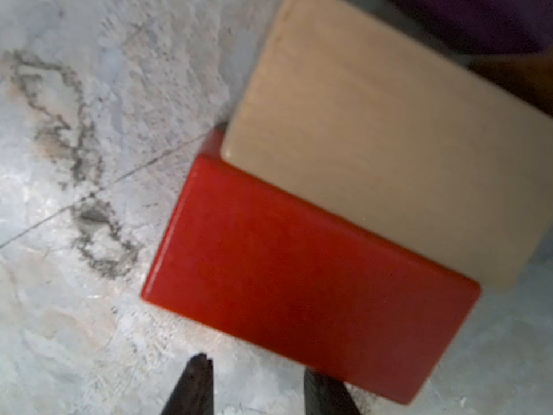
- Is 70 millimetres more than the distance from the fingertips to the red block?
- yes
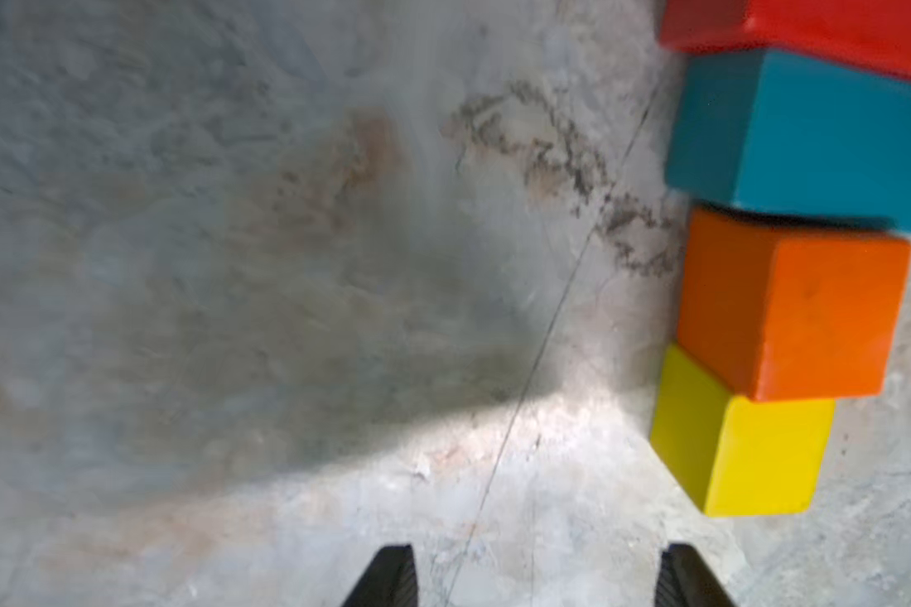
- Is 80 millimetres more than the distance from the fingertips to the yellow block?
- yes
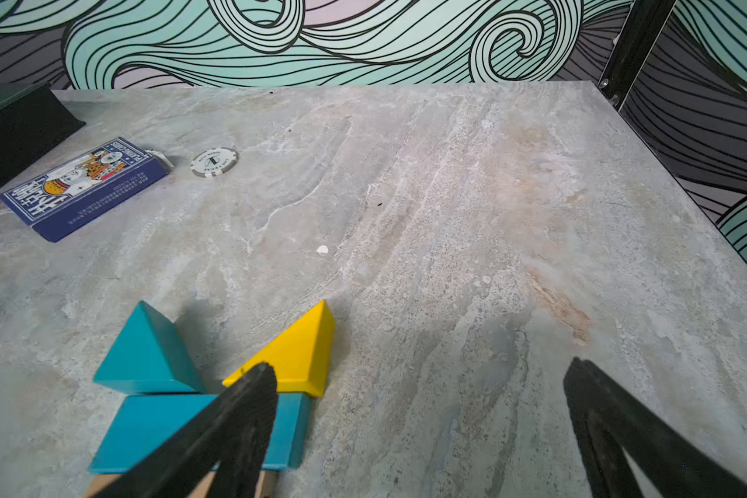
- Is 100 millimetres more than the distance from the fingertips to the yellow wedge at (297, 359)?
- yes
